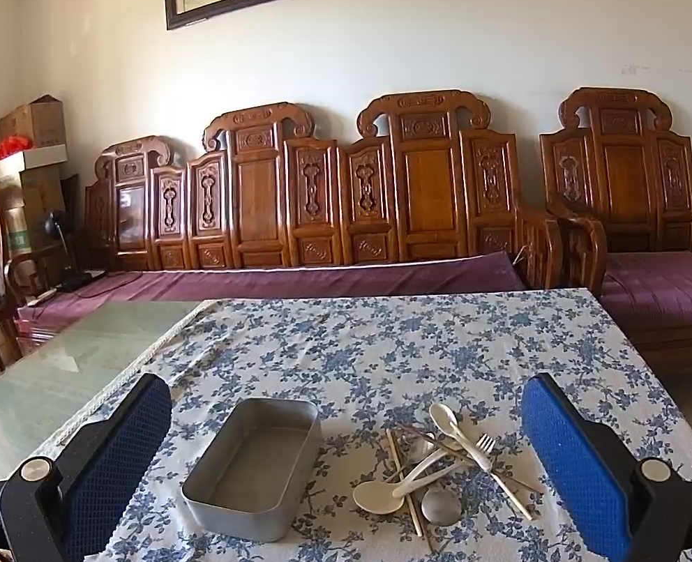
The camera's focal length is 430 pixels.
Prompt: When you look at this picture and think about how far things are from the camera, which would you say is nearer, the spot at column 657, row 68 or the cream spoon located at column 399, row 487?
1) the cream spoon located at column 399, row 487 2) the spot at column 657, row 68
Response: 1

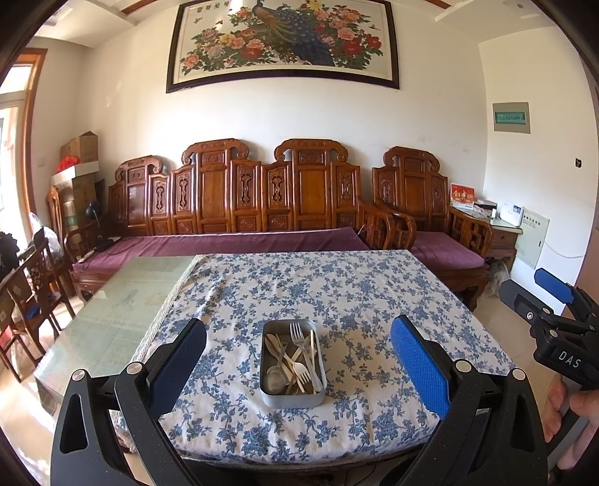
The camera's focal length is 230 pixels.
Prompt: When you look at this picture and think about how far things are from the camera, which would you say is nearer, the wooden armchair located at column 442, row 239 or the blue floral tablecloth located at column 337, row 292?
1) the blue floral tablecloth 2) the wooden armchair
Response: 1

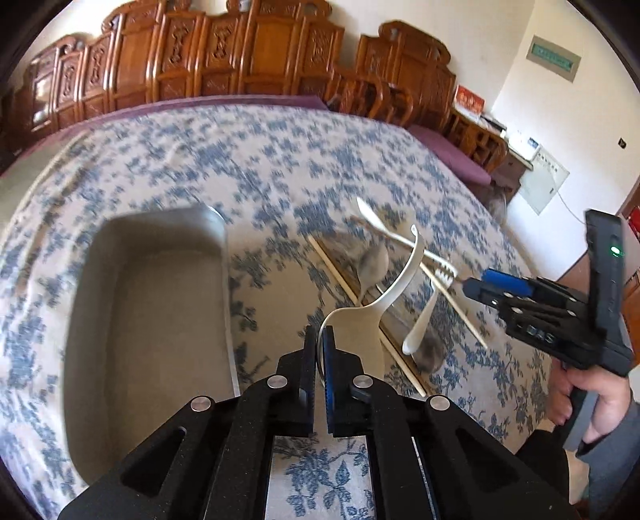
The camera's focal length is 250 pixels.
Prompt: When you look at this picture and think about how far things are from the camera, which would you say is nearer, the spot at column 451, row 96 or the white rice paddle located at column 360, row 324?
1) the white rice paddle located at column 360, row 324 2) the spot at column 451, row 96
Response: 1

